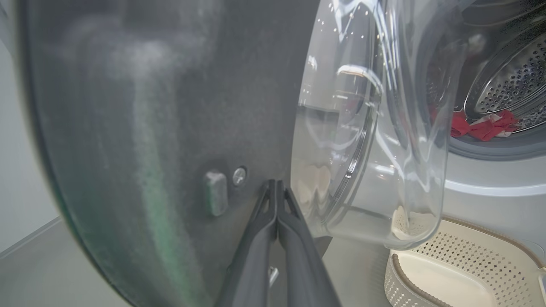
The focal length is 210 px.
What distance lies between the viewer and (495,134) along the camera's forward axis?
1.361ft

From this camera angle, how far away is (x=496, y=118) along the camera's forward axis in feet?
1.349

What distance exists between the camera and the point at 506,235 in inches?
17.26

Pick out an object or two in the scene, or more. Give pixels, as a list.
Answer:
- small screw (239,176)

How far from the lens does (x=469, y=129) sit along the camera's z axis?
437 millimetres

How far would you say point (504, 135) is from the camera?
0.408 m

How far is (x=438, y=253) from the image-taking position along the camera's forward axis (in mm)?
509

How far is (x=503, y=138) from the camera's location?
40.4cm
